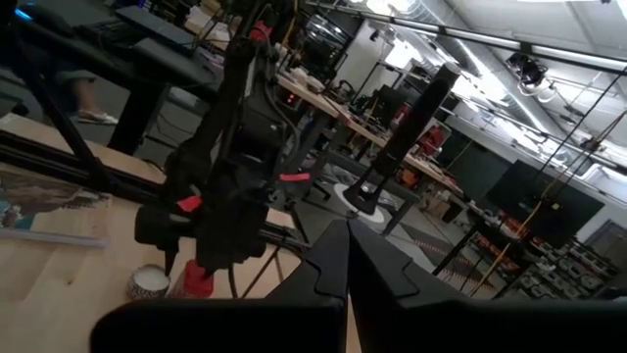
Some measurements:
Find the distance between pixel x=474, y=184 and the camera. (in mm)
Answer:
Estimated at 4624 mm.
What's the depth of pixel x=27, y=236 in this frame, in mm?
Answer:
489 mm or so.
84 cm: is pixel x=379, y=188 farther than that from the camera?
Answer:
yes
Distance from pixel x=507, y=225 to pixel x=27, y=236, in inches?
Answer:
It comes to 111.0 in.
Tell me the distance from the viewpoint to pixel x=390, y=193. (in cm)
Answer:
That's 328.5 cm.
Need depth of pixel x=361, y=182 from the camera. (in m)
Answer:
Pixel x=361, y=182 sits about 2.096 m away.
